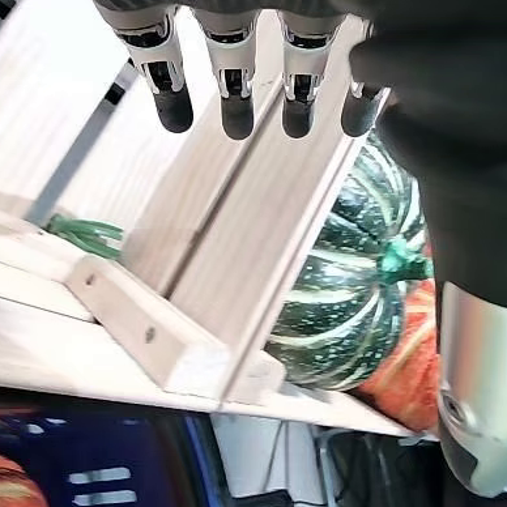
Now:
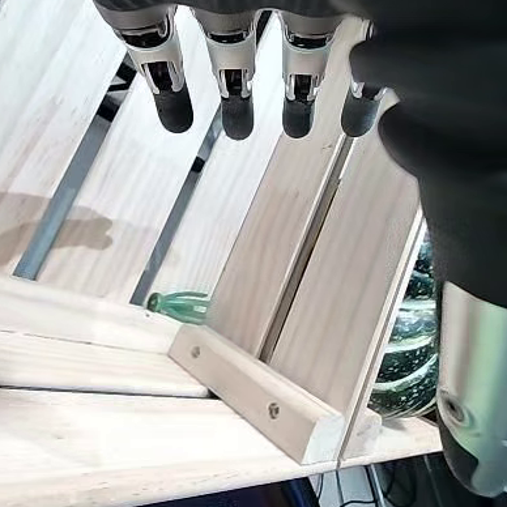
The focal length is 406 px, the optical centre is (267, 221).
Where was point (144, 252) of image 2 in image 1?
[46, 165]
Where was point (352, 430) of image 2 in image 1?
[241, 369]
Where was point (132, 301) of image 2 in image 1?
[28, 216]
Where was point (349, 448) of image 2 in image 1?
[237, 391]
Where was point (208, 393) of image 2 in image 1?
[91, 319]
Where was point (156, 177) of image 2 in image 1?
[67, 84]
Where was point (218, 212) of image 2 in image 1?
[144, 142]
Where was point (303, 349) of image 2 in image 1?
[205, 284]
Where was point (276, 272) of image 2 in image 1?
[195, 208]
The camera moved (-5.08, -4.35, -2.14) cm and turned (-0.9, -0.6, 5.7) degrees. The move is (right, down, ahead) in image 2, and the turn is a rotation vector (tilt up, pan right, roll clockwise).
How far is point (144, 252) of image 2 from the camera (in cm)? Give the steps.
Same point in image 1: (46, 165)
Lens distortion: small
With the camera's turn undone = (46, 165) rotated by (0.9, 0.6, -5.7) degrees = (46, 181)
Parallax in x = 46 - 144 = -98 px
Pixels from centre = 46 - 267 = -221 px
Depth = (focal length × move right - pixels from centre × move ahead) / parallax = (406 × (-5.08) - (-221) × (-2.14)) / (-98) = (-2062.48 - 472.94) / (-98) = -2535.42 / (-98) = 25.9 cm
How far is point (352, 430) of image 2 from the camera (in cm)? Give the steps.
Same point in image 1: (241, 369)
Lens distortion: small
With the camera's turn undone = (241, 369) rotated by (0.9, 0.6, -5.7) degrees = (260, 363)
Parallax in x = 260 - 352 = -92 px
Pixels from centre = 260 - 267 = -7 px
Depth = (focal length × move right - pixels from centre × move ahead) / parallax = (406 × (-5.08) - (-7) × (-2.14)) / (-92) = (-2062.48 - 14.98) / (-92) = -2077.46 / (-92) = 22.6 cm
